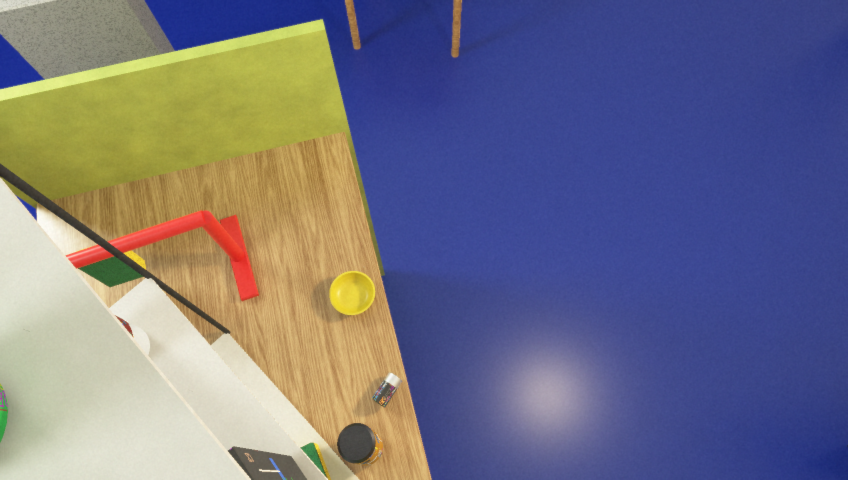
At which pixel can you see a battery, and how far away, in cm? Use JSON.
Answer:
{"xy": [387, 389], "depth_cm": 95.7}

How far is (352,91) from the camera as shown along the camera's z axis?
7.403 ft

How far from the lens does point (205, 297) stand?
41.15 inches

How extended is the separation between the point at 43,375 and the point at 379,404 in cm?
62.3

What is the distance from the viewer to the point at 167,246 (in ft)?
3.549

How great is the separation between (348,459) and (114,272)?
48.0 cm

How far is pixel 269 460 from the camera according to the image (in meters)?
0.547

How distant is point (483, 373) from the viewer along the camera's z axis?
1.863 m

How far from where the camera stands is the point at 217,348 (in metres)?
1.004

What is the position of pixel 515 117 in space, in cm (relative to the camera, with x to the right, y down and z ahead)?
(33.4, -44.7, 220.3)

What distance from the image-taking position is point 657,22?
2.352 m

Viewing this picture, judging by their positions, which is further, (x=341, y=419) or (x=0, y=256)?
(x=341, y=419)

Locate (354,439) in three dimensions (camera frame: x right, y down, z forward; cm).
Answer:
(-9.5, 27.3, 82.7)

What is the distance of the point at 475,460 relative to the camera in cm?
177.0

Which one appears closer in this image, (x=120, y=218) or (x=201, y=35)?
(x=120, y=218)

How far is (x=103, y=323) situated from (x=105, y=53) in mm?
1540

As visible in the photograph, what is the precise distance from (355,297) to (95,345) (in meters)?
0.640
